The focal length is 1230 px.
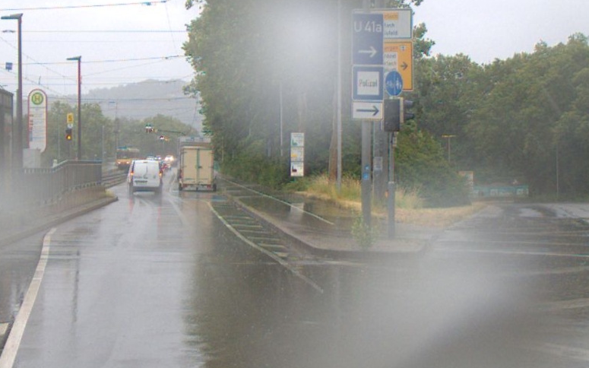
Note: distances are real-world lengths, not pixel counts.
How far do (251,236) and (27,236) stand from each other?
19.1 ft

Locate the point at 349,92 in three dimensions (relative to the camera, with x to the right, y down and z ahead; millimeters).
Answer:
(972, -1586, 22321)

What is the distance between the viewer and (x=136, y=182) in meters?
63.6

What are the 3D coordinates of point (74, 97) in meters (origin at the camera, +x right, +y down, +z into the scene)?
(-10.13, -3.79, 55.86)

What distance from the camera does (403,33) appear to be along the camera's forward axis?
41509 mm

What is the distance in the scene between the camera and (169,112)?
875 inches

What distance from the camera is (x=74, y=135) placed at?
183 ft

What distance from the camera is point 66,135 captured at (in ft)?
183

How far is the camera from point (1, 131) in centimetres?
2636

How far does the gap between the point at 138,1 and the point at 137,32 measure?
0.51m

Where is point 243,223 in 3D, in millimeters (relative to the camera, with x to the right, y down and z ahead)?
(-931, 682, 22259)

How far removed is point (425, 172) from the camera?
67.6 meters

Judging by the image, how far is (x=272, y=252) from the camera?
22240mm

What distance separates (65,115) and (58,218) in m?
23.9

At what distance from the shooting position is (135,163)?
6347 centimetres
